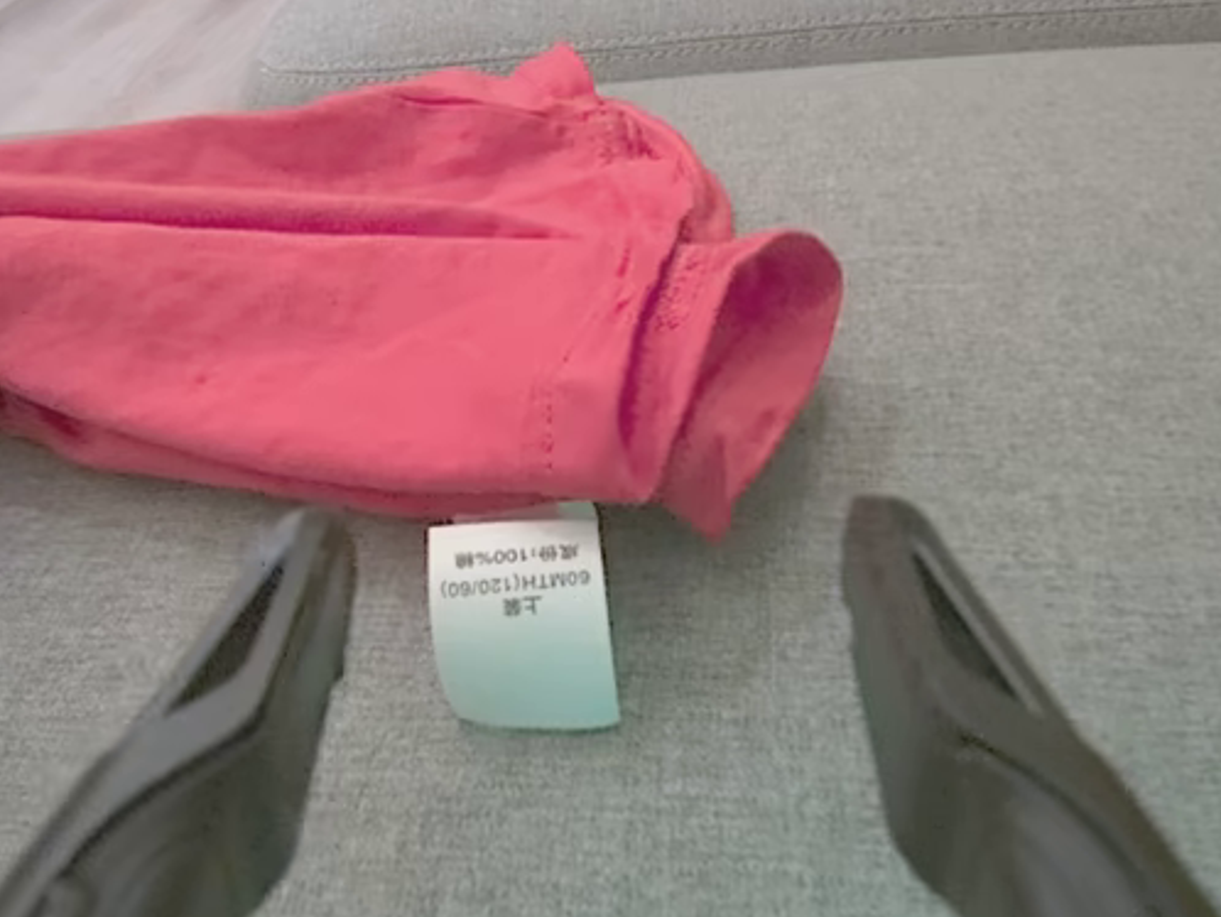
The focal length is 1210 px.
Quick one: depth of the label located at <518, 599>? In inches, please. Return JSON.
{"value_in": 6.8}
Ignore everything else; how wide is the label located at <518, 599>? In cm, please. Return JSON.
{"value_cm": 2.5}
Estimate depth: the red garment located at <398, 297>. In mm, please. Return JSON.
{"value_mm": 226}
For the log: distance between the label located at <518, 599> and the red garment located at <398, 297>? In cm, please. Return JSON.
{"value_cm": 7.8}
